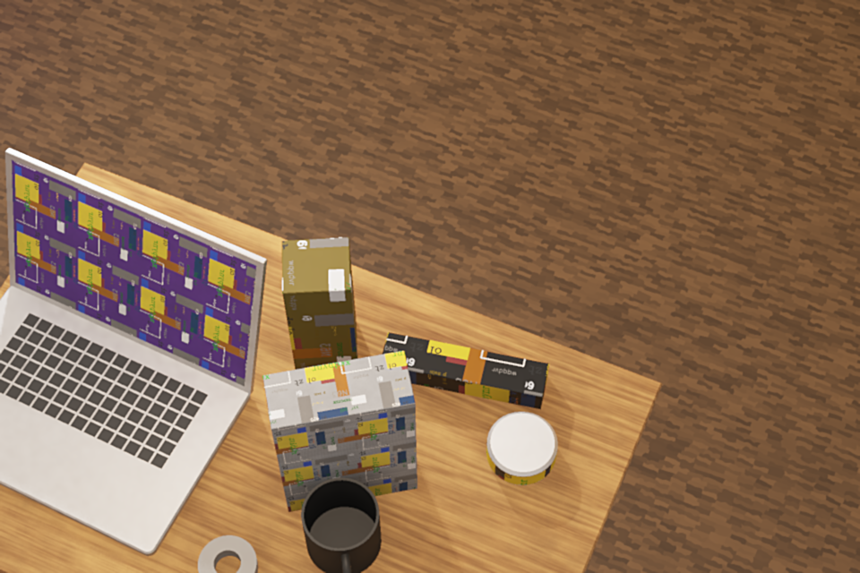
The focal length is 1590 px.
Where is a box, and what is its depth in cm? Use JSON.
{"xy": [471, 371], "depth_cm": 195.2}
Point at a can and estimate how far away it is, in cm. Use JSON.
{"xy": [521, 448], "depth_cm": 190.1}
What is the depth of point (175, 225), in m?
1.849
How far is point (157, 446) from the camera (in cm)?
192.8
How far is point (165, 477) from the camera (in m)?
1.908
